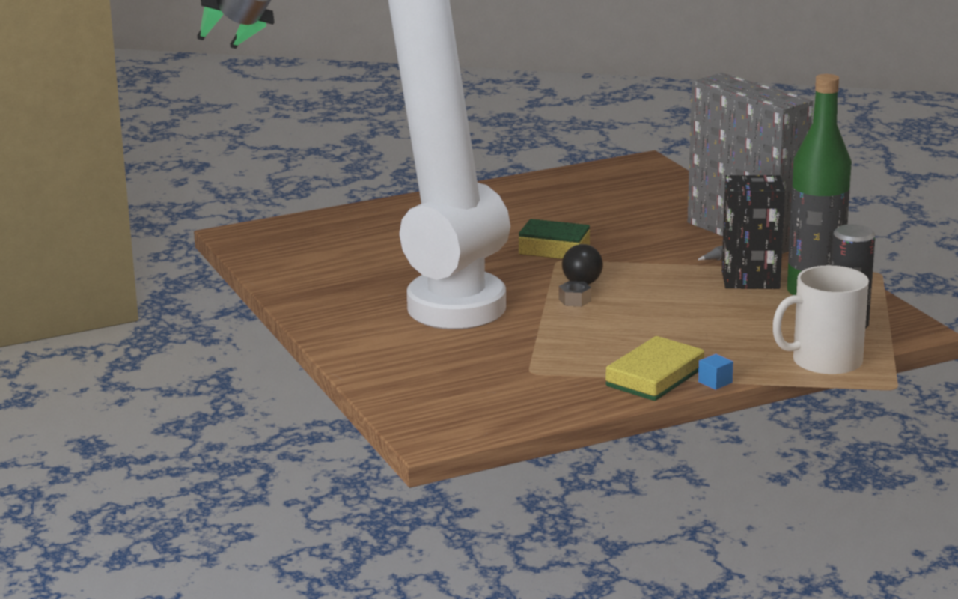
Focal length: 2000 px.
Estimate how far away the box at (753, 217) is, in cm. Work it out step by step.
Real size ≈ 15.4 cm
Endpoints: (751, 288), (755, 175)
Size in the image = √((755 − 751)² + (288 − 175)²) = 113 px
Distance from the camera = focal length × real size ÷ size in the image = 2000 × 15.4 ÷ 113 = 272.6 cm
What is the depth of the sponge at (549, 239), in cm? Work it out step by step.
Real size ≈ 10.0 cm
Endpoints: (519, 236), (589, 243)
Size in the image = √((589 − 519)² + (243 − 236)²) = 70 px
Distance from the camera = focal length × real size ÷ size in the image = 2000 × 10.0 ÷ 70 = 285.7 cm
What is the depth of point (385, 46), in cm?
632.5
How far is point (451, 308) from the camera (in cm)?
260.3
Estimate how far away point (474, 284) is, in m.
2.629
